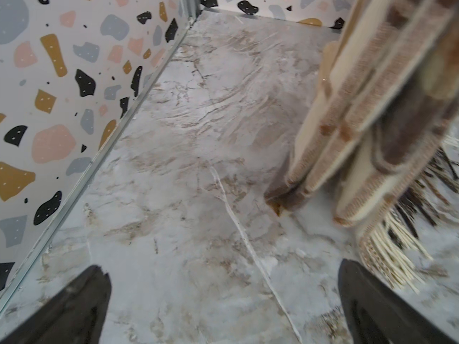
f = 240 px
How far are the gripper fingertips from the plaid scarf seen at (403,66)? 11.8 centimetres
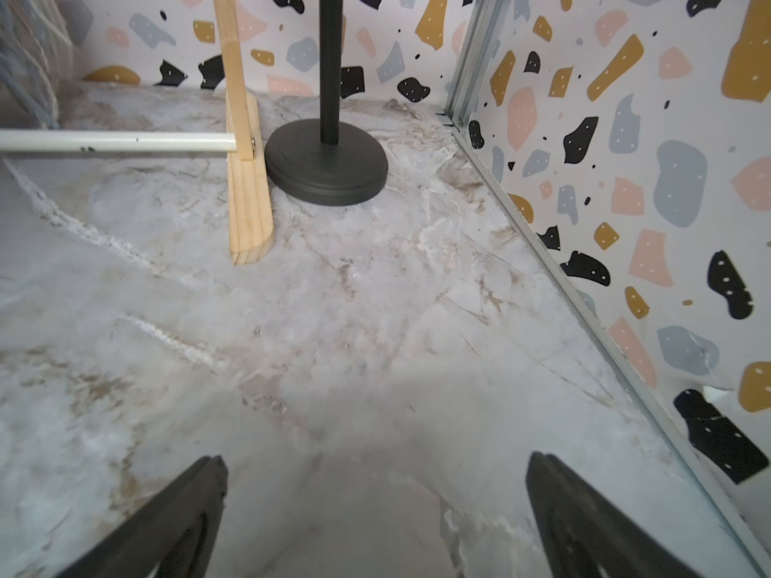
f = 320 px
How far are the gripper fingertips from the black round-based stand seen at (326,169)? 22.3 centimetres
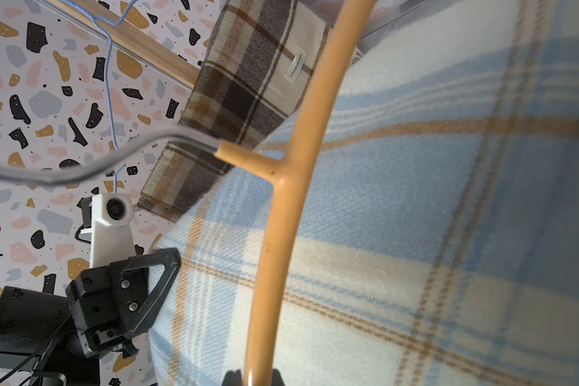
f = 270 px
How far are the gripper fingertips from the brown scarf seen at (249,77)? 43.0 centimetres
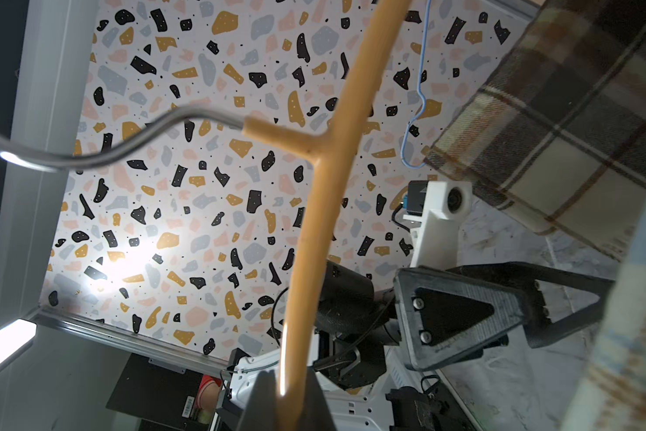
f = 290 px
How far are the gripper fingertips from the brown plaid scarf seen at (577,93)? 41.6 centimetres
